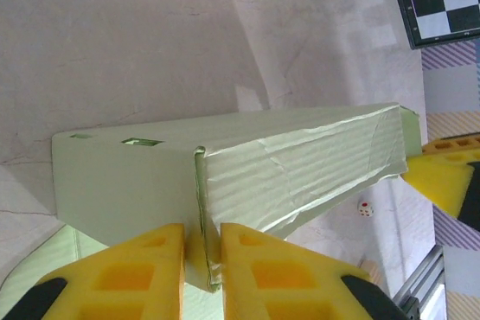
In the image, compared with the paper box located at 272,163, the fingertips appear lower.
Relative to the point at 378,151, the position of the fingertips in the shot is lower.
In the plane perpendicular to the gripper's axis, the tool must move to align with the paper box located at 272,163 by 24 millimeters to the right and 9 millimeters up.
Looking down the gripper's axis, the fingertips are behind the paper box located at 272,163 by 25 millimeters.
